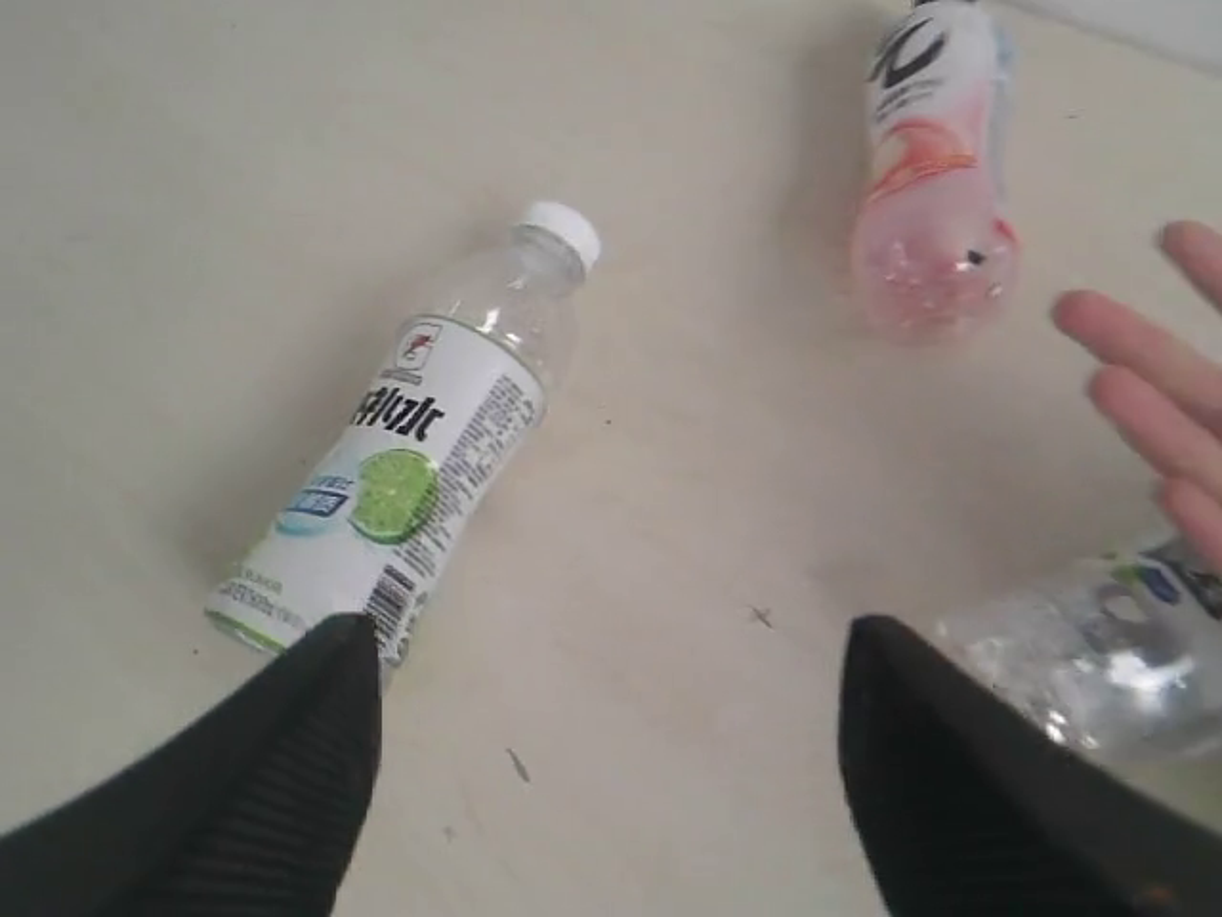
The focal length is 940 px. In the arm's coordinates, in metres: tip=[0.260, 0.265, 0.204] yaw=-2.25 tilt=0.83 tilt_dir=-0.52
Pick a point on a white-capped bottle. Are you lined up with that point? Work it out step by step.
White-capped bottle: at (363, 539)
Going straight down, the gripper lands at: (699, 812)
Offset right in the image ≈ -0.109 m
Offset up in the image ≈ 0.081 m
Image right, in the arm's axes = (cos(yaw), sin(yaw)) = (cos(-2.25), sin(-2.25)) = (-0.628, -0.778)
Image up, in the arm's axes = (-sin(yaw), cos(yaw)) = (0.778, -0.628)
Move = offset right × image right + offset up × image up = -0.109 × (-0.628, -0.778) + 0.081 × (0.778, -0.628) = (0.131, 0.034) m
New position = tip + move = (0.260, 0.265) + (0.131, 0.034) = (0.391, 0.299) m
Distance to move = √(0.131² + 0.034²) = 0.135 m
Lined up (within 0.02 m)? 0.135 ≥ 0.02, so no
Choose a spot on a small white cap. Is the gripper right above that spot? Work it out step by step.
Small white cap: at (554, 218)
Going straight down, the gripper lands at: (699, 812)
Offset right in the image ≈ -0.053 m
Offset up in the image ≈ 0.232 m
Image right, in the arm's axes = (cos(yaw), sin(yaw)) = (cos(-2.25), sin(-2.25)) = (-0.628, -0.778)
Image up, in the arm's axes = (-sin(yaw), cos(yaw)) = (0.778, -0.628)
Move = offset right × image right + offset up × image up = -0.053 × (-0.628, -0.778) + 0.232 × (0.778, -0.628) = (0.214, -0.104) m
New position = tip + move = (0.260, 0.265) + (0.214, -0.104) = (0.474, 0.161) m
Distance to move = √(0.214² + (-0.104)²) = 0.238 m
Lined up (within 0.02 m)? 0.238 ≥ 0.02, so no
